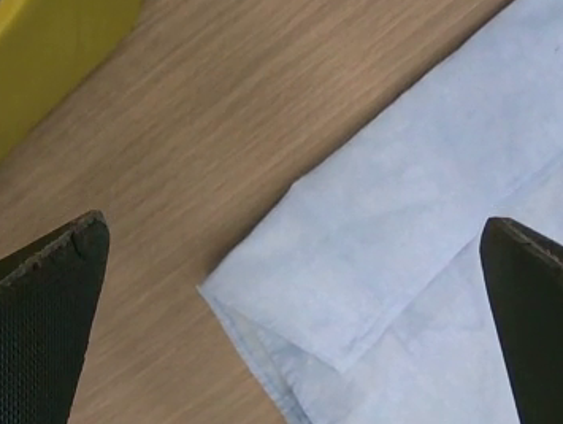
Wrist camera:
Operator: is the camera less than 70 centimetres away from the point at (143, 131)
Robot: Yep
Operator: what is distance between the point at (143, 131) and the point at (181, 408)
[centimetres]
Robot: 18.3 centimetres
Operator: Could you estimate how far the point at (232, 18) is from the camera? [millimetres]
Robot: 386 millimetres
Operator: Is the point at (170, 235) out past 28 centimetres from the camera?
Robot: Yep
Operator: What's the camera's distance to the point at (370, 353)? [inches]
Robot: 15.6 inches
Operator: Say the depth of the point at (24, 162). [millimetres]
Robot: 417 millimetres
